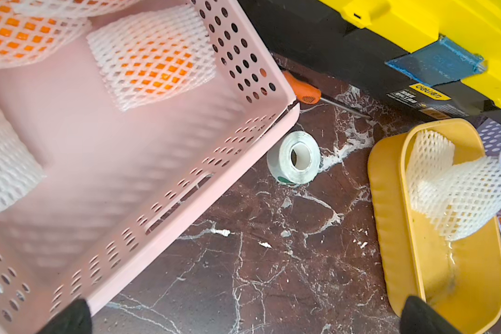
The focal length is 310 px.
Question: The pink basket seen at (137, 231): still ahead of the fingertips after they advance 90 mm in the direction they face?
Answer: yes

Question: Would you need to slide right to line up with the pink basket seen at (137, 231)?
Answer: no

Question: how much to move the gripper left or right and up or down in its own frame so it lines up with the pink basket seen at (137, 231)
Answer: 84 mm left / 87 mm down

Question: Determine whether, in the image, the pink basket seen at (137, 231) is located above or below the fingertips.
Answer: above

